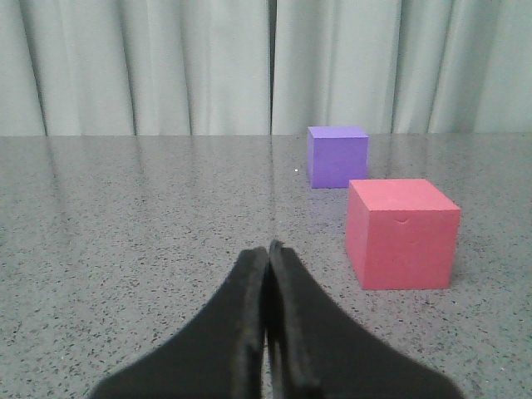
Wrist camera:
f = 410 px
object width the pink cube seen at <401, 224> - 80 millimeters
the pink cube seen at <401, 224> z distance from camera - 266 millimeters
